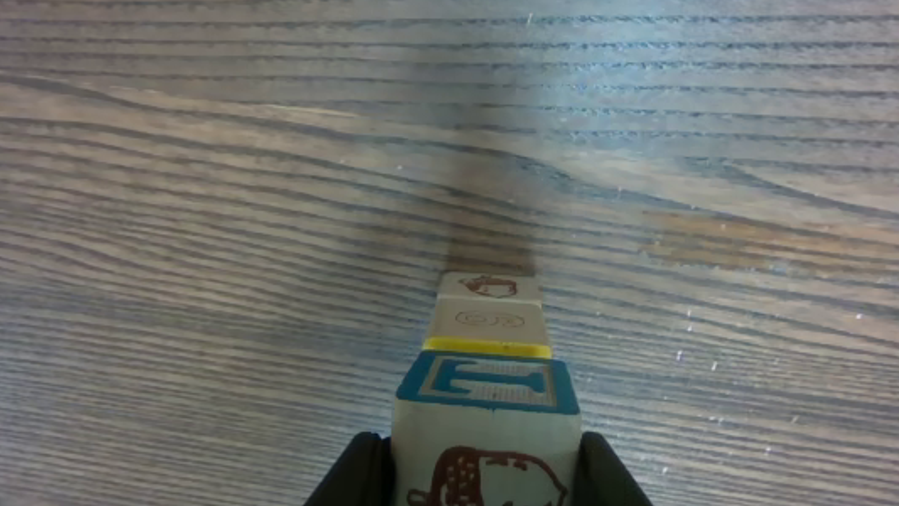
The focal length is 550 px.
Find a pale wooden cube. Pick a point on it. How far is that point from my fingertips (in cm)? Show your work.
Where the fingertips would meet: at (458, 467), depth ≈ 9.5 cm
Pale wooden cube: at (486, 430), depth ≈ 8.5 cm
Forward = object depth - fingertip depth = 8.5 - 9.5 = -1.0 cm
Right of the fingertips ≈ 0.5 cm
Down from the fingertips ≈ -0.9 cm
Total distance = √(forward² + right² + down²) = √((-1.0)² + 0.5² + (-0.9)²) = 1.4 cm
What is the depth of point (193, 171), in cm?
18.4
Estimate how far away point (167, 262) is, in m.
0.192
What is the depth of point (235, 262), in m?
0.191
